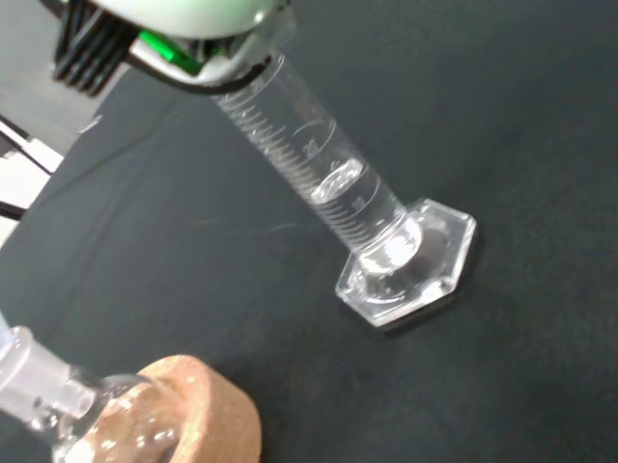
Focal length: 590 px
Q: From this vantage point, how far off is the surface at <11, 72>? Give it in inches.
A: 73.5 in
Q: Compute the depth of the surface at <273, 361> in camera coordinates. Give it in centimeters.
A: 25.3 cm
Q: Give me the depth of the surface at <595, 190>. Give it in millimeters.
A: 207 mm
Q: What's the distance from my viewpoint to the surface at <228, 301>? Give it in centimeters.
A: 30.5 cm
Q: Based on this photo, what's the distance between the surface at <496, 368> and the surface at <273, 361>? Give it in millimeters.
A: 101 mm
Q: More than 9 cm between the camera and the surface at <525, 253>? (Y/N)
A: Y
